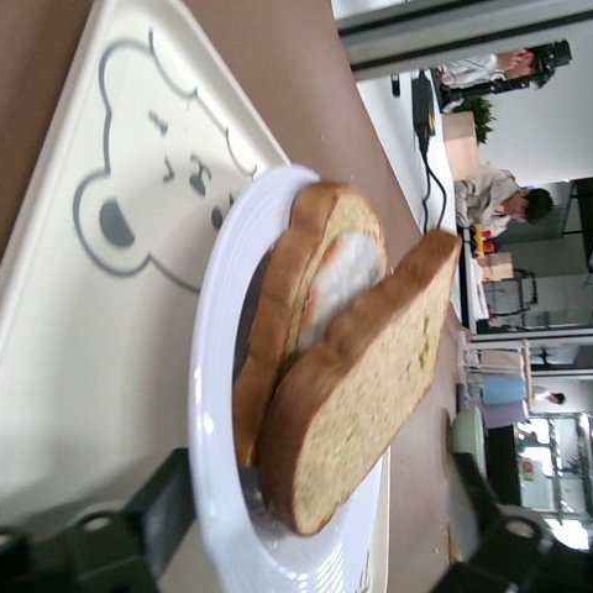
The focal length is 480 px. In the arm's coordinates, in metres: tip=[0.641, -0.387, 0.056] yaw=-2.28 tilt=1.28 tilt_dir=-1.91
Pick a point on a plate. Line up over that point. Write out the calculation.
Plate: at (256, 555)
Where the gripper would land: (235, 481)
Gap right in the image ≈ 0.000 m
Gap up in the image ≈ -0.024 m
Image right, in the arm's axes = (cos(yaw), sin(yaw)) = (cos(-2.28), sin(-2.28)) = (-0.651, -0.759)
Image up, in the arm's axes = (-sin(yaw), cos(yaw)) = (0.759, -0.651)
Move = gap right × image right + gap up × image up = 0.000 × (-0.651, -0.759) + (-0.024) × (0.759, -0.651) = (-0.018, 0.016) m
New position = tip + move = (0.641, -0.387) + (-0.018, 0.016) = (0.623, -0.371) m
Length of the move = √((-0.018)² + 0.016²) = 0.024 m
Lined up before the move (within 0.02 m)? 0.024 ≥ 0.02, so no
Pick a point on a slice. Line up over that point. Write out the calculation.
Slice: at (355, 388)
Where the gripper would land: (235, 481)
Gap right in the image ≈ 0.030 m
Gap up in the image ≈ 0.035 m
Image right, in the arm's axes = (cos(yaw), sin(yaw)) = (cos(-2.28), sin(-2.28)) = (-0.651, -0.759)
Image up, in the arm's axes = (-sin(yaw), cos(yaw)) = (0.759, -0.651)
Move = gap right × image right + gap up × image up = 0.030 × (-0.651, -0.759) + 0.035 × (0.759, -0.651) = (0.007, -0.046) m
New position = tip + move = (0.641, -0.387) + (0.007, -0.046) = (0.648, -0.433) m
Length of the move = √(0.007² + (-0.046)²) = 0.047 m
Lined up before the move (within 0.02 m)? 0.047 ≥ 0.02, so no
